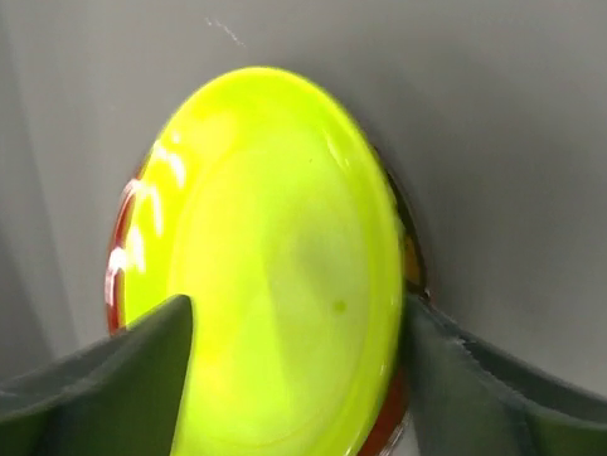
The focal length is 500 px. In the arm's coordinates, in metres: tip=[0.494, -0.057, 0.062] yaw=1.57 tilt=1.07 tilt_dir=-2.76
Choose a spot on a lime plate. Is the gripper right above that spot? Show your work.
Lime plate: pixel (268, 284)
Where the gripper would land: (321, 303)
Gap right in the image ≈ -0.023 m
Gap up in the image ≈ 0.006 m
Image right, in the arm's axes = (cos(yaw), sin(yaw)) = (cos(1.57), sin(1.57)) = (0.001, 1.000)
Image up, in the arm's axes = (-sin(yaw), cos(yaw)) = (-1.000, 0.001)
Move = gap right * image right + gap up * image up = -0.023 * (0.001, 1.000) + 0.006 * (-1.000, 0.001) = (-0.006, -0.023) m
New position = tip + move = (0.494, -0.057) + (-0.006, -0.023) = (0.488, -0.080) m
Distance to move = sqrt((-0.006)^2 + (-0.023)^2) = 0.024 m
Lined up (within 0.02 m)? 0.024 >= 0.02, so no
